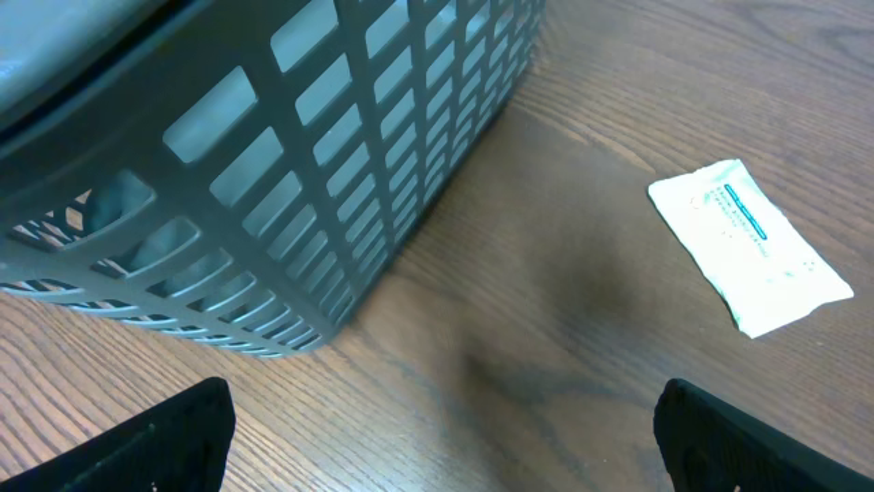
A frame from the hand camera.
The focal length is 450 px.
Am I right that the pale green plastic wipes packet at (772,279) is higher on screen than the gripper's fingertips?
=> Yes.
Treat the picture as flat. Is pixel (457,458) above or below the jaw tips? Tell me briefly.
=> In the picture, pixel (457,458) is below the jaw tips.
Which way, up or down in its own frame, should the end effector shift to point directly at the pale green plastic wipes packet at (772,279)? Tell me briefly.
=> You'd move down.
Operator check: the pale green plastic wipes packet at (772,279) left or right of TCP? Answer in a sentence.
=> With respect to the fingers, the pale green plastic wipes packet at (772,279) is located on the right.
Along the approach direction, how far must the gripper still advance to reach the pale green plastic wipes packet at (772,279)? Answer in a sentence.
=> To be level with the pale green plastic wipes packet at (772,279), the gripper must still advance 20.1 centimeters.
